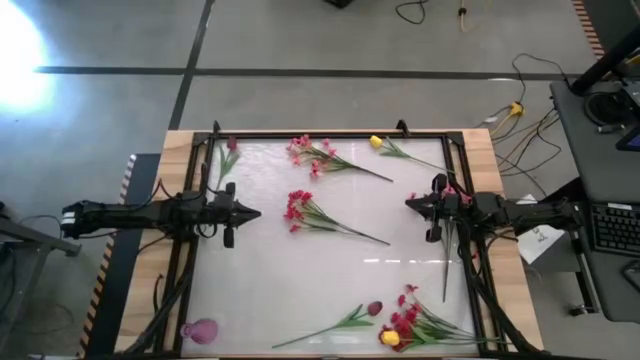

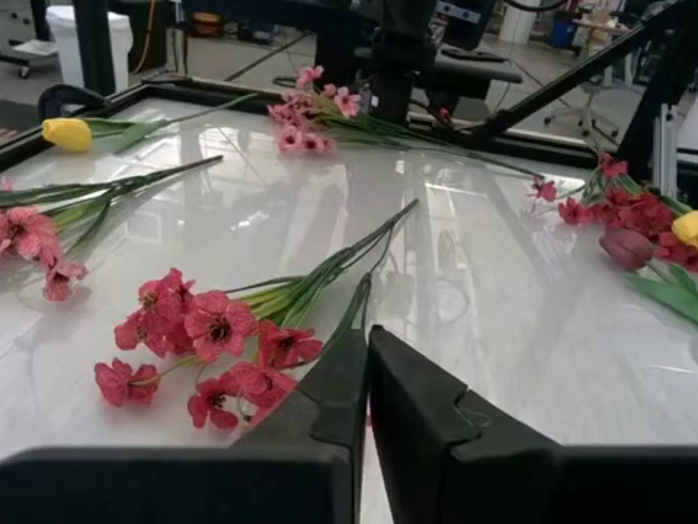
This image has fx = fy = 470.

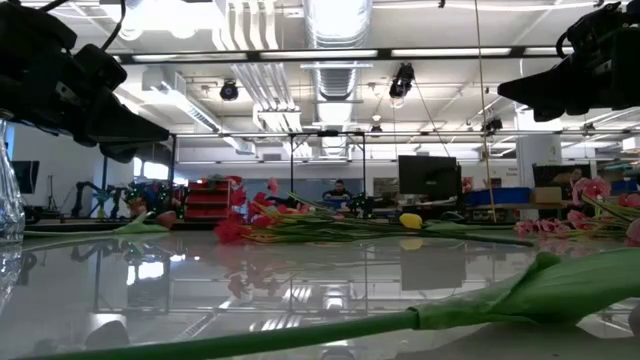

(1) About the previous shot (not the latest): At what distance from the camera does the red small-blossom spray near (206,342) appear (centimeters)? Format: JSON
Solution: {"value_cm": 24}
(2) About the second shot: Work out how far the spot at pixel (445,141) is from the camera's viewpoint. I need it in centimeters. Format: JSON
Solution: {"value_cm": 71}
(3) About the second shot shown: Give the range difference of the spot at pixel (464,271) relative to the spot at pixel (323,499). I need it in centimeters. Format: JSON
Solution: {"value_cm": 38}
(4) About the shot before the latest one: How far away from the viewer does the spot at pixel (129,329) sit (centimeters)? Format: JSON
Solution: {"value_cm": 26}
